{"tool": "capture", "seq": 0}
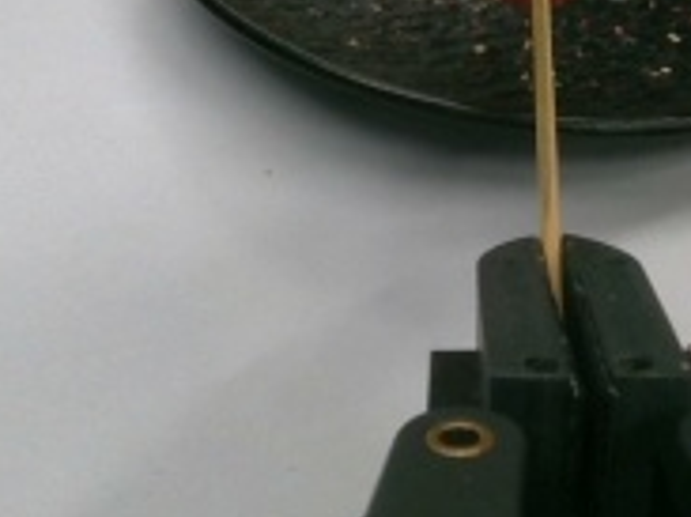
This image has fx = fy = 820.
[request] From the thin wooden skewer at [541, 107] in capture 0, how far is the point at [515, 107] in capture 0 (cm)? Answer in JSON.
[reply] {"estimate_cm": 4.7}
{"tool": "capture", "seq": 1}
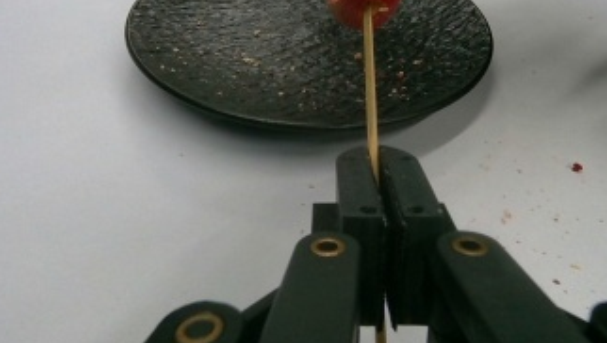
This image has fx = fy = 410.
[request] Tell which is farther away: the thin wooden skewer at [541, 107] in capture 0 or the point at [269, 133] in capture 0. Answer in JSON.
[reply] {"estimate": "point at [269, 133] in capture 0"}
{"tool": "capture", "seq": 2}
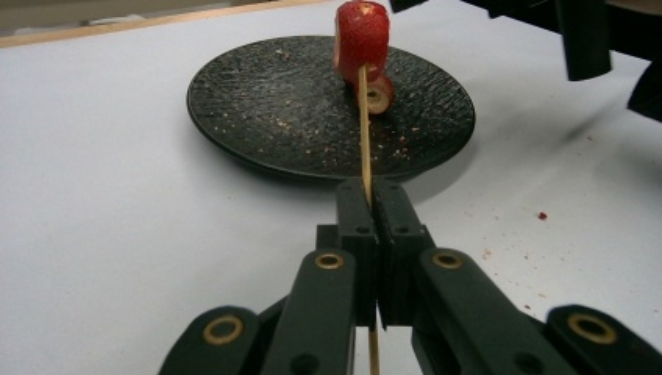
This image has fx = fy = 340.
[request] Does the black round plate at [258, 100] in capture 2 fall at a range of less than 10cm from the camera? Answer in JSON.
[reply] {"estimate": false}
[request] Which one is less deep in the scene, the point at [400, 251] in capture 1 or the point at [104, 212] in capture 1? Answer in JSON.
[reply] {"estimate": "point at [400, 251] in capture 1"}
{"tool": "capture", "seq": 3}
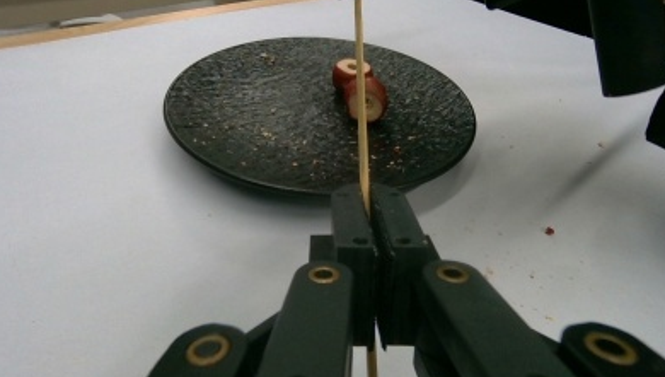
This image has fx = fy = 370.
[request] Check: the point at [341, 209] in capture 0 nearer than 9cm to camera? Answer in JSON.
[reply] {"estimate": false}
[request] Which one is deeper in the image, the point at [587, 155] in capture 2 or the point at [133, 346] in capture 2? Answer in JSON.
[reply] {"estimate": "point at [587, 155] in capture 2"}
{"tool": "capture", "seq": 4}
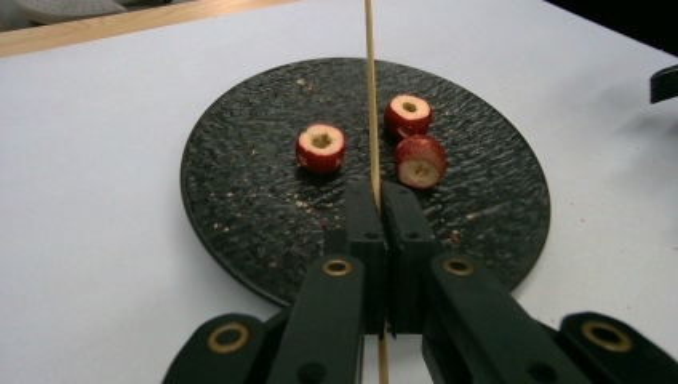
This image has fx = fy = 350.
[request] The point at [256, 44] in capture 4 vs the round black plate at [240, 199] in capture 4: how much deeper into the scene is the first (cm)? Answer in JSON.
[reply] {"estimate_cm": 13.8}
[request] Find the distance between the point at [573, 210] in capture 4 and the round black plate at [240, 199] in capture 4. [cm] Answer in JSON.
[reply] {"estimate_cm": 20.6}
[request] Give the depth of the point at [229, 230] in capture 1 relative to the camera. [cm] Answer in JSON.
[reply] {"estimate_cm": 16.4}
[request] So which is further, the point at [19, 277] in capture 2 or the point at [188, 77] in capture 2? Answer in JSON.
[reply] {"estimate": "point at [188, 77] in capture 2"}
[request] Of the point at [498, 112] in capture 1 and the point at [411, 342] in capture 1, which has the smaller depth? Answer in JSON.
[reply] {"estimate": "point at [411, 342] in capture 1"}
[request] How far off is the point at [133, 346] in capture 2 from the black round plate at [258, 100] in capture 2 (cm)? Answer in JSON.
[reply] {"estimate_cm": 18.0}
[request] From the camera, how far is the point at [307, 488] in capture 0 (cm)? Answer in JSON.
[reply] {"estimate_cm": 13.6}
